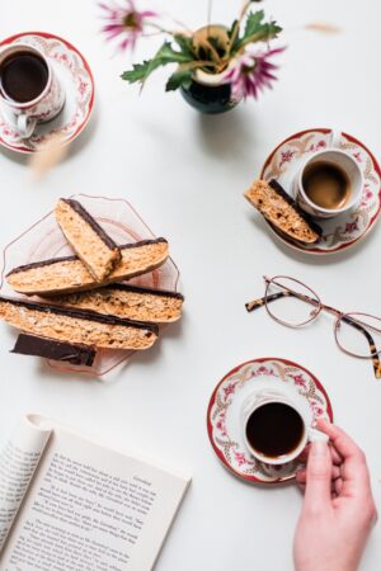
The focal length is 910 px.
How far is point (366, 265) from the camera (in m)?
0.87
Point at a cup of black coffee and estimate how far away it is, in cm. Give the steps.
Location: (278, 424)
Endpoints: (271, 382), (285, 462)
Span in pixels = sqrt((285 - 271)^2 + (462 - 382)^2) = 81 px
True span ≈ 7.3 cm
Depth = focal length * true span / span in pixels = 910 * 7.3 / 81 = 82.0 cm
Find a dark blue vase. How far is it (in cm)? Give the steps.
Location: (208, 97)
Endpoints: (182, 93), (238, 102)
Span in pixels = sqrt((238 - 182)^2 + (102 - 93)^2) = 57 px
True span ≈ 5.0 cm
Depth = focal length * true span / span in pixels = 910 * 5.0 / 57 = 79.8 cm
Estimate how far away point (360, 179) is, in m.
0.82
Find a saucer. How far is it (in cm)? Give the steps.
Location: (233, 411)
Endpoints: (226, 467), (290, 360)
Span in pixels = sqrt((290 - 226)^2 + (467 - 360)^2) = 125 px
True span ≈ 11.6 cm
Depth = focal length * true span / span in pixels = 910 * 11.6 / 125 = 84.4 cm
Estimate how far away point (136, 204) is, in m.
0.87
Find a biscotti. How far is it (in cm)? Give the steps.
Location: (80, 275)
Endpoints: (10, 284), (168, 254)
Span in pixels = sqrt((168 - 10)^2 + (284 - 254)^2) = 161 px
True span ≈ 14.8 cm
Depth = focal length * true span / span in pixels = 910 * 14.8 / 161 = 83.7 cm
